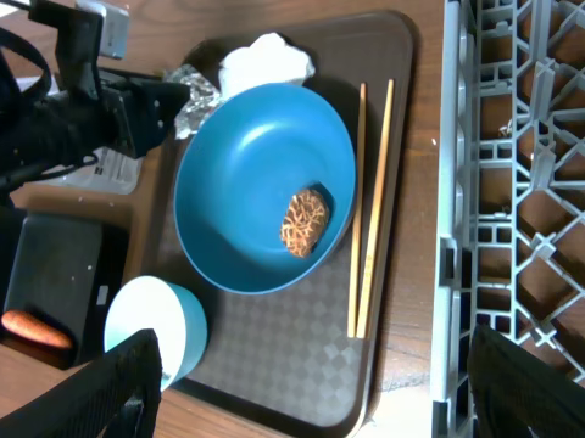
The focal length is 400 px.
**Question:** Find out if the spot at (244, 104) is farther than 170 millimeters from the camera
Return a boolean.
**Answer:** true

**Question:** how far is the spot at (444, 112) from the spot at (162, 197) in real life
A rough figure will do.
**Answer:** 368 millimeters

**Question:** Can you tell me which is farther away, the spot at (444, 112) or the spot at (555, 44)?
**Answer:** the spot at (555, 44)

**Question:** Depth estimate for the spot at (196, 123), please. A rough figure will do.
**Answer:** 472 millimeters

**Question:** What's the range from the camera to the spot at (162, 197)? A rough figure will do.
**Answer:** 506 millimeters

**Question:** How long would a straight line from the spot at (291, 275) to the spot at (196, 123) be? A rough figure will do.
**Answer:** 224 millimeters

